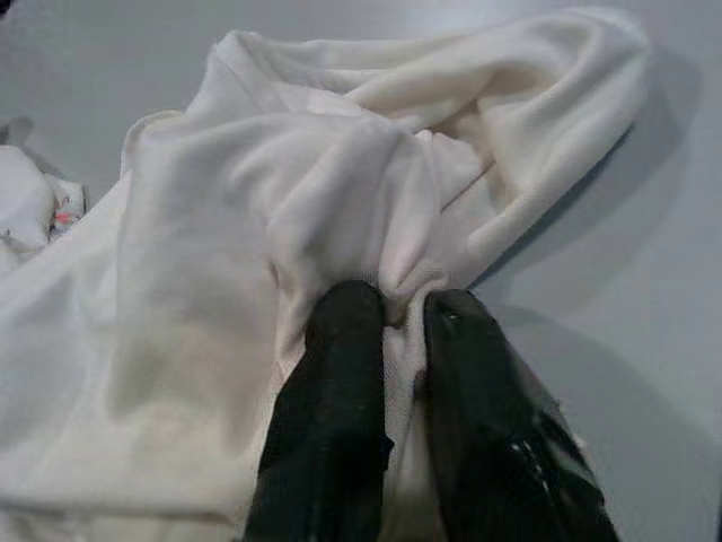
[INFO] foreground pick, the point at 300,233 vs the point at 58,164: the point at 300,233
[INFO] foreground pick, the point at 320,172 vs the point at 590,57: the point at 320,172
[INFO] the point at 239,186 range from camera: 9.8 centimeters
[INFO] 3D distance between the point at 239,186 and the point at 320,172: 2.0 centimeters
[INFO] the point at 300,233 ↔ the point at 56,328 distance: 6.4 centimeters
